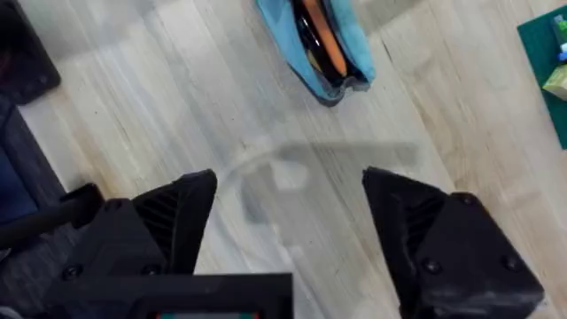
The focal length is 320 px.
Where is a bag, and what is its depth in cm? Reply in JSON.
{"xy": [350, 40], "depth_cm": 31.5}
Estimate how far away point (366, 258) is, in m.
0.418
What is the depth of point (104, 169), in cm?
42.1
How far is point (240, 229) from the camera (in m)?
0.421
